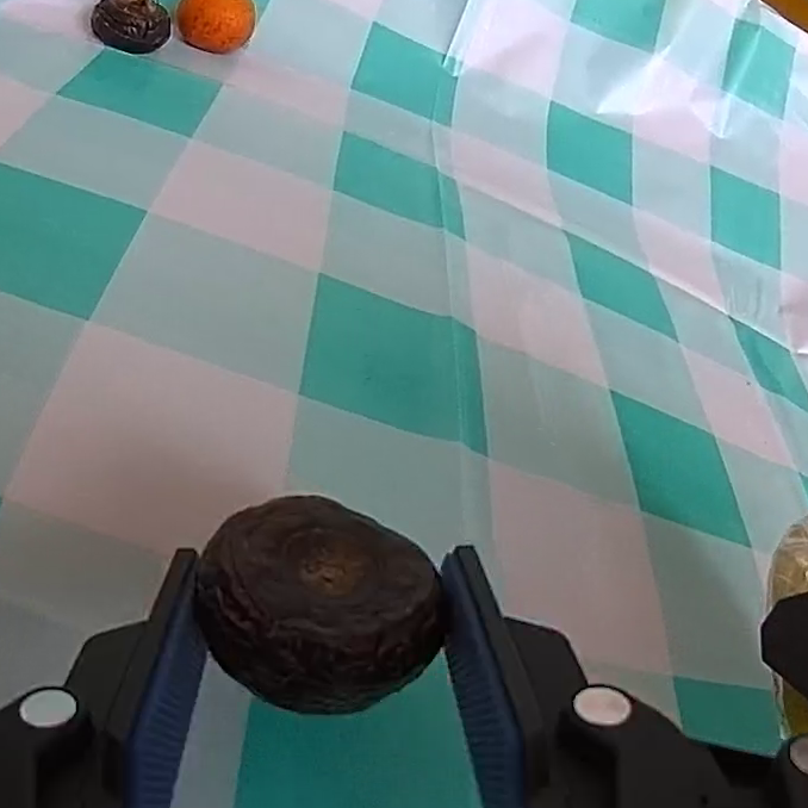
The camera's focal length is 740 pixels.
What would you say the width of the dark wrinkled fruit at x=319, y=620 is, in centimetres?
Something like 4 centimetres.
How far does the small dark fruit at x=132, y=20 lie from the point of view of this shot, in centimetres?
It's about 29 centimetres away.
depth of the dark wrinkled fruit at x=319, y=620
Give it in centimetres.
The camera is 10 centimetres from the dark wrinkled fruit at x=319, y=620.
